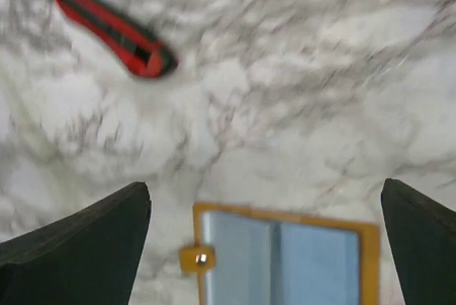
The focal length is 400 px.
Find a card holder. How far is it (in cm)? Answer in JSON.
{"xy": [296, 276], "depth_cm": 30.3}
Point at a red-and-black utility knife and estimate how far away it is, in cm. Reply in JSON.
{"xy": [142, 53], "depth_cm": 32.8}
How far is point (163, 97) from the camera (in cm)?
34.6
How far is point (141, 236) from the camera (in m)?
0.139
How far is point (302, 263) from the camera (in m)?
0.300
